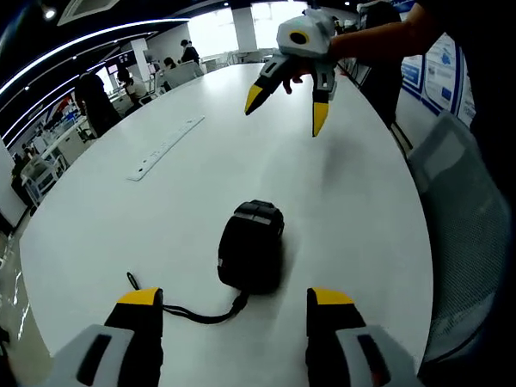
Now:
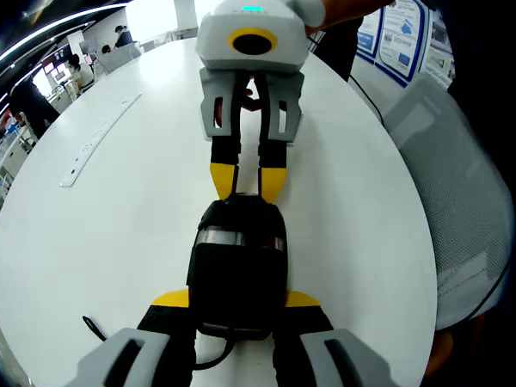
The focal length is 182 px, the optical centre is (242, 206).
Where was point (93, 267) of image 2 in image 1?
[148, 240]
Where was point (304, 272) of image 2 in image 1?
[304, 271]
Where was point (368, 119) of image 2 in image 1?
[395, 159]
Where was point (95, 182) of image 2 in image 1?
[161, 181]
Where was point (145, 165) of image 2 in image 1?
[205, 177]
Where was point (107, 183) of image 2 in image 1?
[172, 184]
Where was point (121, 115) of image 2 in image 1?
[187, 132]
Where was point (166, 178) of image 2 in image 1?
[219, 189]
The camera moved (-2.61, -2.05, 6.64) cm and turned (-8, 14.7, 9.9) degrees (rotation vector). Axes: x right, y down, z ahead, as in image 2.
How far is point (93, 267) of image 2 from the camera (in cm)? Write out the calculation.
In image 1: (148, 240)
Lens distortion: too large to triangulate
Depth by eye ≈ 14.3 cm
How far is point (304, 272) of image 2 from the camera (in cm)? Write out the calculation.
In image 1: (304, 271)
Lens distortion: too large to triangulate
Depth by eye ≈ 14.8 cm
